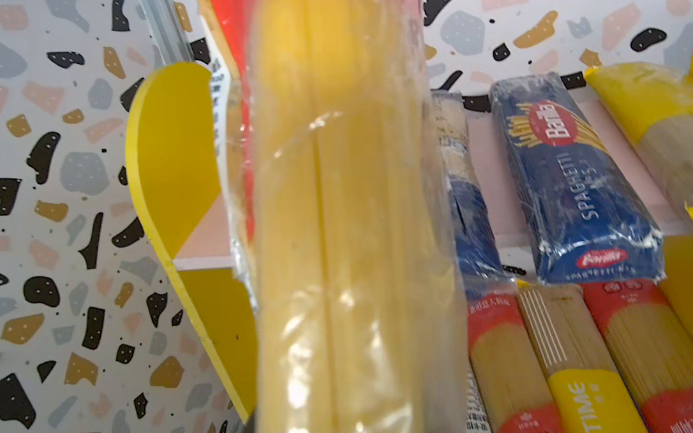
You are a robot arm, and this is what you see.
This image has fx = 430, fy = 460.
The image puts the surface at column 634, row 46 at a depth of 51.4 cm.
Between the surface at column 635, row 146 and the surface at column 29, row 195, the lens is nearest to the surface at column 635, row 146.
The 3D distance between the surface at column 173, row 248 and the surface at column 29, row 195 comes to 19.2 cm.
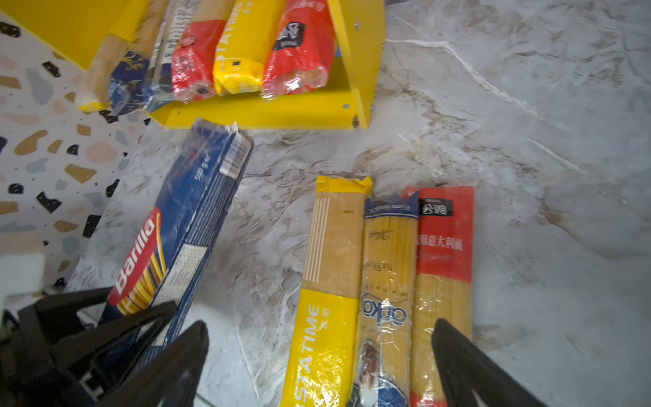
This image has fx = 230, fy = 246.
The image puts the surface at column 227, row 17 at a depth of 30.7 cm.
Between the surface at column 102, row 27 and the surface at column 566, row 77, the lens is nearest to the surface at column 566, row 77.
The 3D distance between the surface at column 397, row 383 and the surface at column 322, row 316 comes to 10.1 cm.
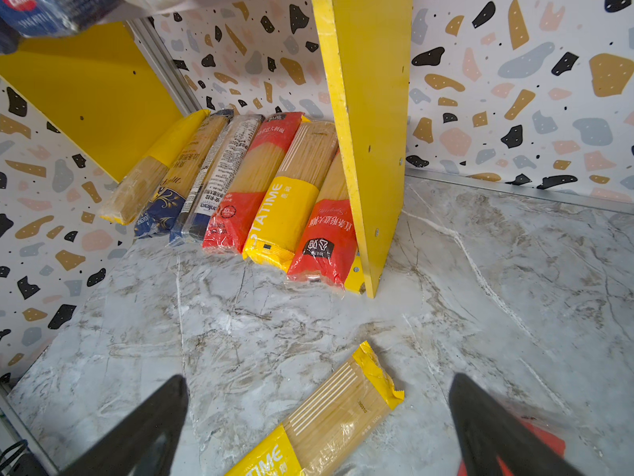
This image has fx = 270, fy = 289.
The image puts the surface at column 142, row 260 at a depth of 63.4 cm.
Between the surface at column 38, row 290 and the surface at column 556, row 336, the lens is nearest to the surface at column 556, row 336.
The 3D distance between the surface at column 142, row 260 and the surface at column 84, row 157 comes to 25.0 cm.
